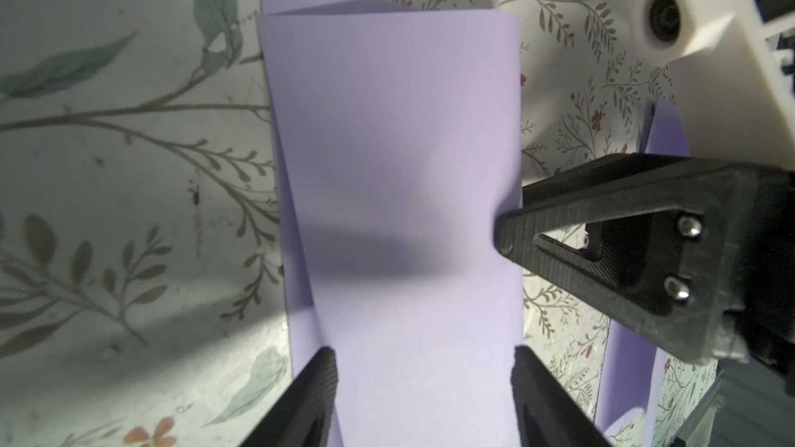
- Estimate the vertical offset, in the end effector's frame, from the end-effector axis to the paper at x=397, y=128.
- up by 5.6cm
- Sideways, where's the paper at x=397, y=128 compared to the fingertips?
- left by 0.9cm
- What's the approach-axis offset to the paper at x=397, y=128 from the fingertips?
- about 4.5cm
